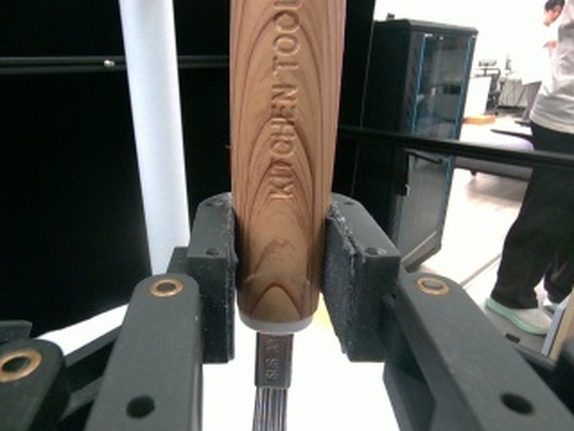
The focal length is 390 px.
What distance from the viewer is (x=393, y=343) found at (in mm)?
76

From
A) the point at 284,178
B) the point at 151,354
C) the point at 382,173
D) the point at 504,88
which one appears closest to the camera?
the point at 151,354

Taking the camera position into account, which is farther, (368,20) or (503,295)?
(503,295)

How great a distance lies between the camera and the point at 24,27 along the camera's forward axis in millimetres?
917

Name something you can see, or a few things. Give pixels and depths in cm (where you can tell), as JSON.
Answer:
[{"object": "handle", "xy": [287, 135], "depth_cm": 8.5}, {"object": "pole", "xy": [153, 135]}]

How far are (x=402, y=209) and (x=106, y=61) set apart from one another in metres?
1.28

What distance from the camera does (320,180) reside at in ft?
0.29

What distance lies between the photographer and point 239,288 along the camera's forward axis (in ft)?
0.32

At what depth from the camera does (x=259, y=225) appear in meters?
0.09

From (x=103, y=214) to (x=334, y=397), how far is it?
3.307 feet

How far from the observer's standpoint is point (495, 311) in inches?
69.92

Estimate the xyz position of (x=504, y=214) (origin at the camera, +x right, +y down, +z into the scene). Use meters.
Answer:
(1.502, -0.006, 2.828)

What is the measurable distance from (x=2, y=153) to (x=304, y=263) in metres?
1.16

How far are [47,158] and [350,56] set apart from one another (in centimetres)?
99.0

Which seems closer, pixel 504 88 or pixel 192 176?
pixel 192 176

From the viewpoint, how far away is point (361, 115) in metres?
1.38

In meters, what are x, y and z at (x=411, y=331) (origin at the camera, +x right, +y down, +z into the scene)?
(0.021, 0.020, 0.068)

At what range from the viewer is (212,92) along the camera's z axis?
1.31 meters
